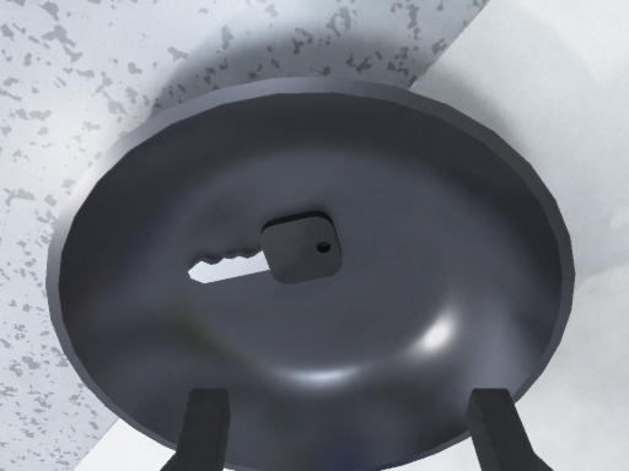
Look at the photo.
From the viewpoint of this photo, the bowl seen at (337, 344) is 6.8 inches away.
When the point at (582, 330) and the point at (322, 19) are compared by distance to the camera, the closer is the point at (322, 19).
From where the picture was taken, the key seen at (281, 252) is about 5.8 inches away.
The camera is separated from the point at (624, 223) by 6.0 inches.
